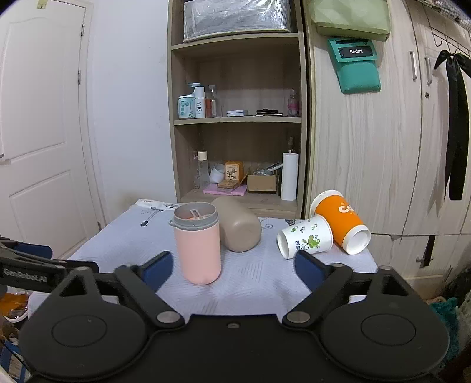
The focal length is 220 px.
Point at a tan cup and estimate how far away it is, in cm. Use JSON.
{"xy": [239, 224], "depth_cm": 36.4}
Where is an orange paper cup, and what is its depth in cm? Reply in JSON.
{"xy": [342, 225], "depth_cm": 37.0}
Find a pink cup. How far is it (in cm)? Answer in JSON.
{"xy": [197, 244], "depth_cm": 27.7}
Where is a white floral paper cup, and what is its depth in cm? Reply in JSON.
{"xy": [306, 237], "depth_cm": 34.5}
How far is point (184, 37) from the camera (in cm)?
61.3
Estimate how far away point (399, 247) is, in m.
0.653
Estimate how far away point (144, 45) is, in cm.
98.2
